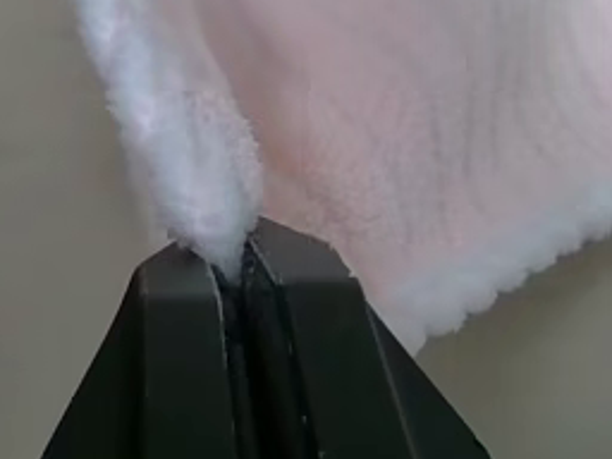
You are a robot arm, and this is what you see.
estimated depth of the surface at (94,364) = 7.2 cm
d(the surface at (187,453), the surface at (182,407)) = 0.4 cm
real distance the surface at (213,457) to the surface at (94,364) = 1.4 cm
